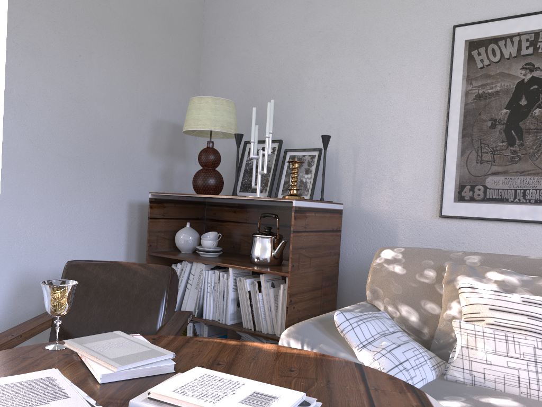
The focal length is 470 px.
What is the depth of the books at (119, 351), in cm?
99.0
